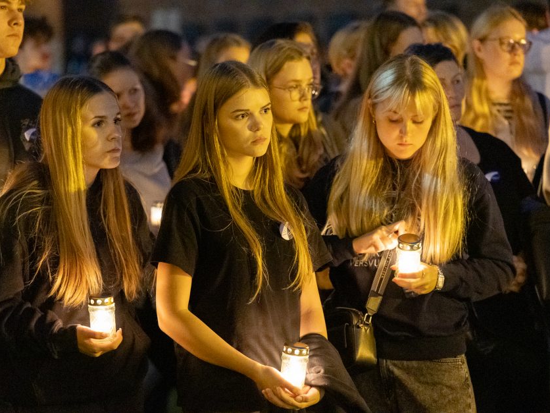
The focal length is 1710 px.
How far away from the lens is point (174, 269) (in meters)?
5.82

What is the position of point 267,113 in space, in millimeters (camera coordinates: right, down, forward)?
(-28, -340, 6262)

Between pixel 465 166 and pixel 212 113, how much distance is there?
1288 mm

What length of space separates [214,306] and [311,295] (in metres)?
0.50

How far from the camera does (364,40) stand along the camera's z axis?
1052 centimetres

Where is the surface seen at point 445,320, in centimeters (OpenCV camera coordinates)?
(68, 45, 680)

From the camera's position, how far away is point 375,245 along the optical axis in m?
6.72

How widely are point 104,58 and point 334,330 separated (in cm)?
347

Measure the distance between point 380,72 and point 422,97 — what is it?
0.33 meters

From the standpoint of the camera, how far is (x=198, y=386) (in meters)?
5.98

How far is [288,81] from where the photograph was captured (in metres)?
8.84

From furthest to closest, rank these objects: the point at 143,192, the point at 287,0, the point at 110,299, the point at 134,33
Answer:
the point at 287,0, the point at 134,33, the point at 143,192, the point at 110,299

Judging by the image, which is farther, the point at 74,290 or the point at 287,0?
the point at 287,0

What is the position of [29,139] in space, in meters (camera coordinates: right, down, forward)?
(-1.12, -0.31, 7.76)

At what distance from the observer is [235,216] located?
19.7 feet

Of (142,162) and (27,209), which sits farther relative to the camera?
(142,162)

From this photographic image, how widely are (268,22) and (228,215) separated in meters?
29.9

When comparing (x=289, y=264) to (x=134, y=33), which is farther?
(x=134, y=33)

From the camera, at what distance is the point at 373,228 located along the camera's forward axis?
274 inches

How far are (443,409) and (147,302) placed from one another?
1267mm

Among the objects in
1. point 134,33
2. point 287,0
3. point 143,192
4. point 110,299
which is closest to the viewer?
point 110,299

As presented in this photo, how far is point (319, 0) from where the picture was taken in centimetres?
3451

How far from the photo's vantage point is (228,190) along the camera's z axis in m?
6.10
